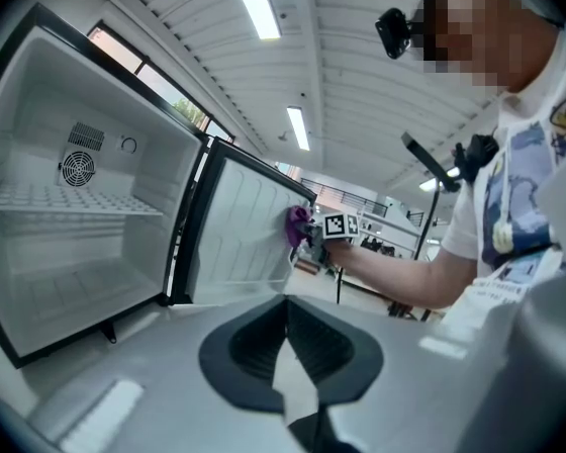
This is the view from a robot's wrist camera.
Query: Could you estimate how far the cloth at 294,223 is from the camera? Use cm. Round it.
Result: 48 centimeters.
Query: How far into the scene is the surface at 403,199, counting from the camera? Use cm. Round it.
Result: 327 centimeters.
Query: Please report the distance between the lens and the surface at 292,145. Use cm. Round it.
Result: 348 centimeters.
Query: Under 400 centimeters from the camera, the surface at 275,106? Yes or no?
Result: Yes.
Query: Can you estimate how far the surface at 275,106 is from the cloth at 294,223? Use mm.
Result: 2684 millimeters.
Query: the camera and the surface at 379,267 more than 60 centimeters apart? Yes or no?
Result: No.
